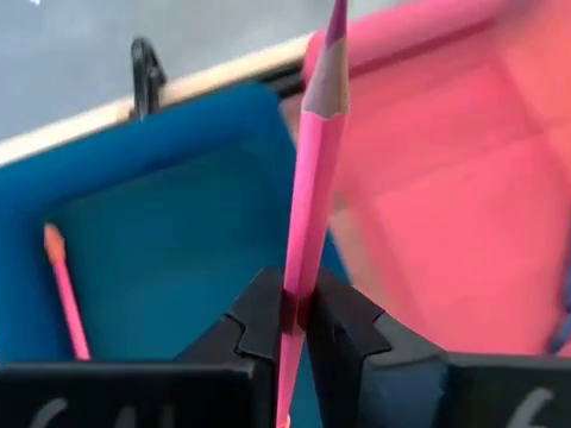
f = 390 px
How far away from the viewer does the pink pencil at (308,178) sit? Answer: approx. 2.7 inches
Guess how far the spot at (333,366) is from the lens. Answer: approx. 2.8 inches
Tell me the distance from the viewpoint to the spot at (365,279). Answer: approx. 10.8 inches
the camera and the spot at (46,346) less than 13 inches apart? Yes or no? Answer: yes
How far is the pink pencil at (308,178) located from the spot at (46,346)? Answer: approx. 9.8 inches
From this vantage point, how far off is the spot at (124,145)? Answer: approx. 9.2 inches
